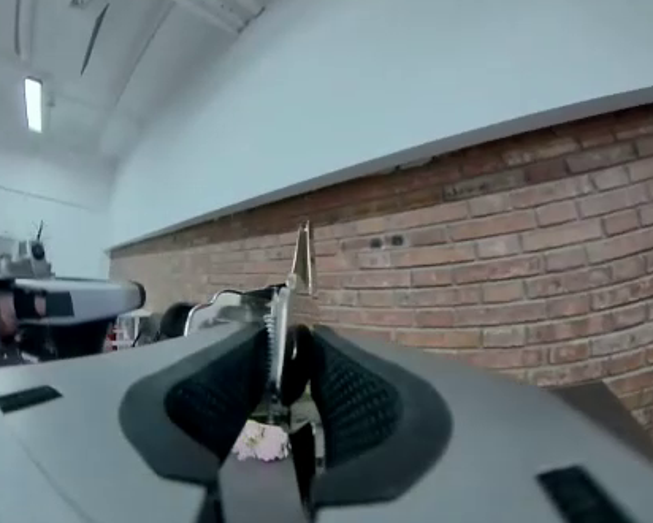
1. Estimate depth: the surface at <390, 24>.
58 centimetres.
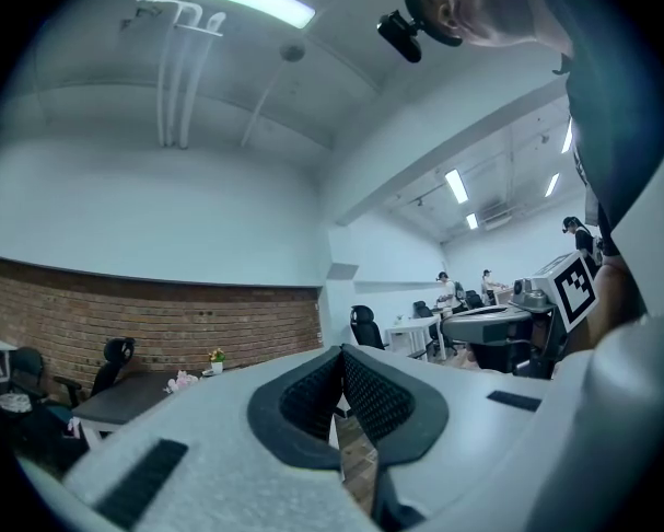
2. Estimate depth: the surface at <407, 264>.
316 centimetres.
